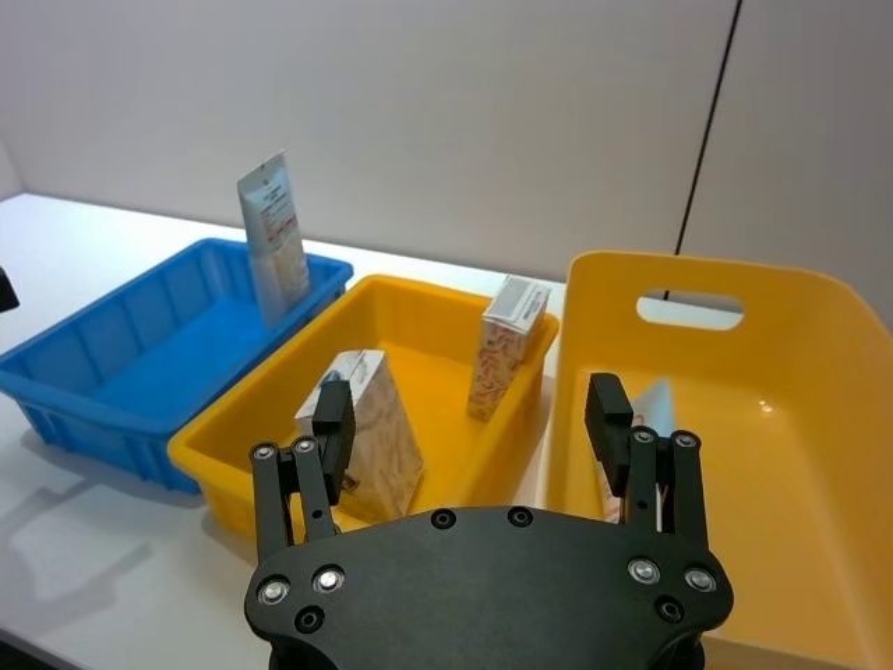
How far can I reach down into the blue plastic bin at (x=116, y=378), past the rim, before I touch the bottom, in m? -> 0.069
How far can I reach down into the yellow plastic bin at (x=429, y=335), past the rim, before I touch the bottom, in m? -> 0.070
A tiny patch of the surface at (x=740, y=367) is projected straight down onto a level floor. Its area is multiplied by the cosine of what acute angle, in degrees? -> 85
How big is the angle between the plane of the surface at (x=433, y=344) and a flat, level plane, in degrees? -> 89
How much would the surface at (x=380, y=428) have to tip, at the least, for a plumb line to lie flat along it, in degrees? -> 12
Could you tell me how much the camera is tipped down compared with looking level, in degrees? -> 35
